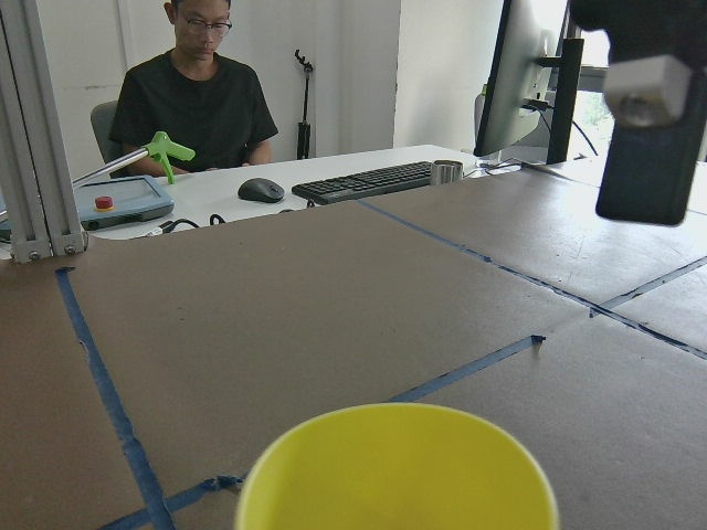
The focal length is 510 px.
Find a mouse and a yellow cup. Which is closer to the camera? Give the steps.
Mouse: at (261, 190), depth ≈ 109.0 cm
Yellow cup: at (403, 466), depth ≈ 15.1 cm
Comparison: 15.1 < 109.0
Closer: yellow cup
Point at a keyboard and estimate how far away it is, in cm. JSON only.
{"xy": [391, 179], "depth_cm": 121.6}
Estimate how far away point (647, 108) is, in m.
0.139
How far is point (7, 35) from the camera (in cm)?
44.9
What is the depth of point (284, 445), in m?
0.138
